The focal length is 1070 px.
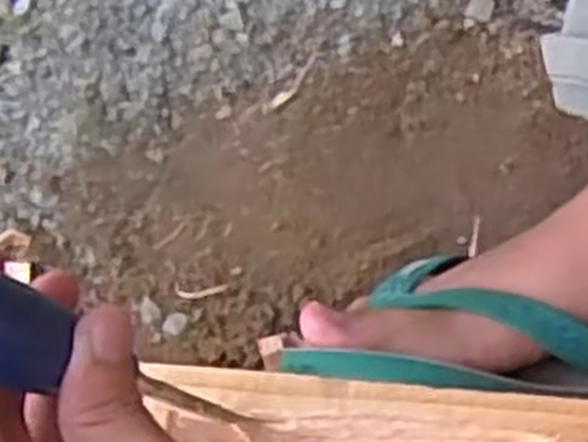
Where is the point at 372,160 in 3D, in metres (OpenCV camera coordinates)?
(0.043, -0.034, 0.588)

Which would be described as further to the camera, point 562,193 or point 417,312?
point 562,193

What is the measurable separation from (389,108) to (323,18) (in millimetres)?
65

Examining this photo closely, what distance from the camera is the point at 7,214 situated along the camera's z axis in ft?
1.930

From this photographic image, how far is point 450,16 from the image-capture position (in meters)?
0.606

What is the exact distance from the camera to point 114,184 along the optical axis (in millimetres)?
586

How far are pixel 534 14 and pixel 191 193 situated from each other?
22.2cm

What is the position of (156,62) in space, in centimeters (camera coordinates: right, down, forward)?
(-7.7, -8.9, 60.5)

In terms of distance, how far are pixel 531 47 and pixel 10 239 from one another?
1.003ft

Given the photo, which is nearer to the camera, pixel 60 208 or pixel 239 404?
pixel 239 404

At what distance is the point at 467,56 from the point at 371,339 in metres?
0.219

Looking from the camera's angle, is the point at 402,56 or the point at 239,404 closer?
the point at 239,404

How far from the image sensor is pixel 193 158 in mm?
592

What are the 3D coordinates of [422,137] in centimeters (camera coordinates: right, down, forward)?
(7.2, -4.7, 59.1)

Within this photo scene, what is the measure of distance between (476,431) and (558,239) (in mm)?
99

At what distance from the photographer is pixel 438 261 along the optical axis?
1.707 feet

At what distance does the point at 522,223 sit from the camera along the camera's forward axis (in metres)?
0.575

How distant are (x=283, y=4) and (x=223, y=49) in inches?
1.67

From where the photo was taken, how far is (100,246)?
580 mm

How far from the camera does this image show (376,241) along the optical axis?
571 millimetres

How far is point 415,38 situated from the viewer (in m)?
0.605
